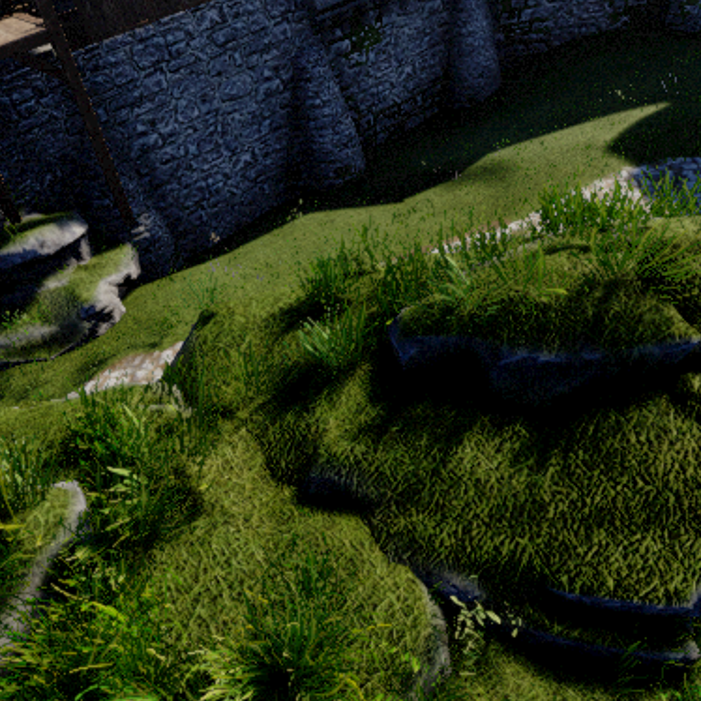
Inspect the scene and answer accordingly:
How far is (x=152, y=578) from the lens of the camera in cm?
507

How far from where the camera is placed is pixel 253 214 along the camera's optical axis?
22286mm

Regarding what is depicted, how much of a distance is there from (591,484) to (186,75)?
1727 cm

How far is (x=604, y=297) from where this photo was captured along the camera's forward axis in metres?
5.67

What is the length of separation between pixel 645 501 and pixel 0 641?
495cm

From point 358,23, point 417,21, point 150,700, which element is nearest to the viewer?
point 150,700

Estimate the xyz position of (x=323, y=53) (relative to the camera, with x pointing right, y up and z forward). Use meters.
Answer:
(-0.99, 10.67, 20.29)

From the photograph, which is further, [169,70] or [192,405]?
[169,70]

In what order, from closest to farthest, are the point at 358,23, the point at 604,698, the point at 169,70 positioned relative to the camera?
the point at 604,698 → the point at 169,70 → the point at 358,23

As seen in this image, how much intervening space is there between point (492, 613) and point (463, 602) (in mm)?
209

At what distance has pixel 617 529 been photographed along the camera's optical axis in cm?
511

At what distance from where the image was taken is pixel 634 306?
221 inches

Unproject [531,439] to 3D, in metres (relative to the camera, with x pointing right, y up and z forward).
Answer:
(1.48, -0.70, 5.46)

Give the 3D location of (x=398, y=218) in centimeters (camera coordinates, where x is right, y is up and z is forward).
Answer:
(143, 424, 1889)

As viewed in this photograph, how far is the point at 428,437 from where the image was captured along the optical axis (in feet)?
18.4

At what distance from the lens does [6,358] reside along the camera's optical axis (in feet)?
47.8

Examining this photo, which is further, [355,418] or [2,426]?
[2,426]

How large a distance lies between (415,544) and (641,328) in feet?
8.66

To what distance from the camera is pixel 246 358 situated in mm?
6980

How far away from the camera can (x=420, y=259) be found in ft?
22.8

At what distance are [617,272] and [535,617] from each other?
9.81ft

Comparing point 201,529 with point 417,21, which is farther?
point 417,21

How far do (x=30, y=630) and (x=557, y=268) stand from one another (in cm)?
530
